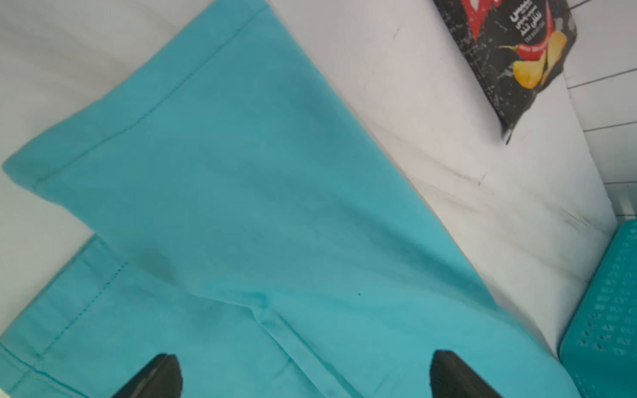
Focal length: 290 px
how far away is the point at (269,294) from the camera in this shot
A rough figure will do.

6 inches.

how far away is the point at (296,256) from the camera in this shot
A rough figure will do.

7 inches.

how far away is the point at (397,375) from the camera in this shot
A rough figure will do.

8 inches.

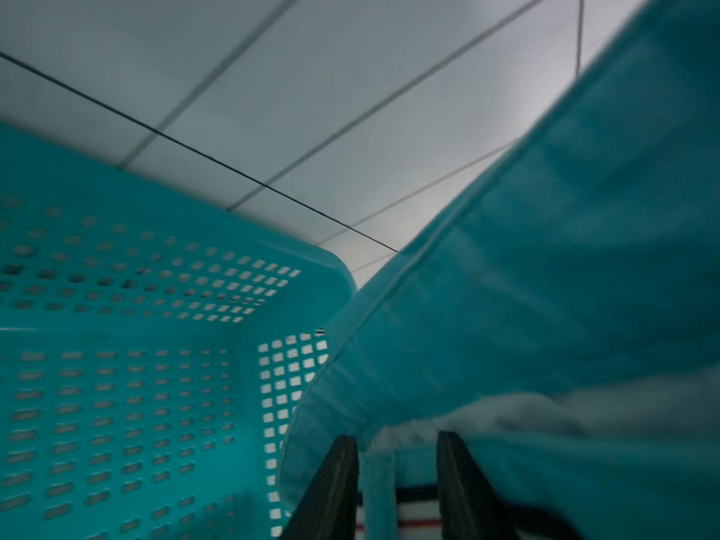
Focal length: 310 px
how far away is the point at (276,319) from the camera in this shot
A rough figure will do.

11 inches.

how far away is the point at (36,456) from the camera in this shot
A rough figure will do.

7 inches.

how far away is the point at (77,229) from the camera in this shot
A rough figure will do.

6 inches.

